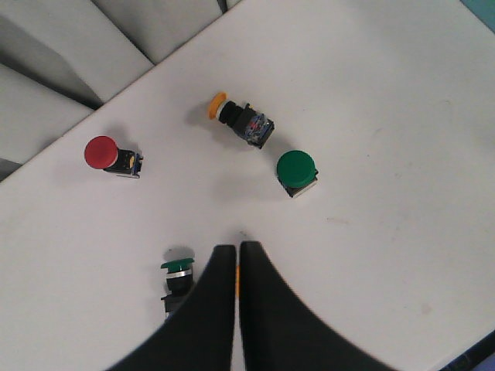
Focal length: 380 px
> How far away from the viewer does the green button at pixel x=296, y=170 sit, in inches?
Approximately 14.9 in.
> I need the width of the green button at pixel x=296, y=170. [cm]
Just about 3.7 cm.
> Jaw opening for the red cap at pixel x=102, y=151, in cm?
It's about 3.8 cm across.
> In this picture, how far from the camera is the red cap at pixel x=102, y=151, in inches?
Close to 16.7 in.
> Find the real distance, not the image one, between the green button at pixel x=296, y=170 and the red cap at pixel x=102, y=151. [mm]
Around 217 mm.
